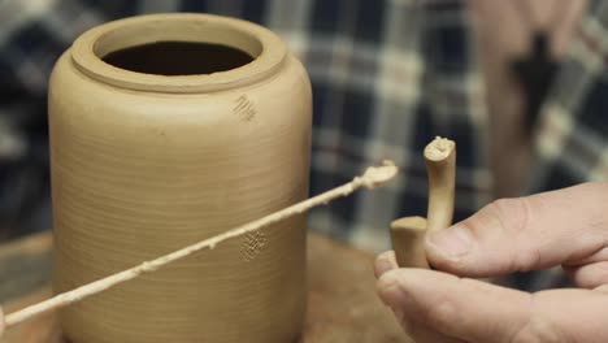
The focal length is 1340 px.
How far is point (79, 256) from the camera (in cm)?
51.6
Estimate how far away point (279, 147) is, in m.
0.505
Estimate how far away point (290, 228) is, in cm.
52.6
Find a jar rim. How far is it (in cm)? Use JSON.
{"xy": [179, 31], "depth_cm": 55.3}
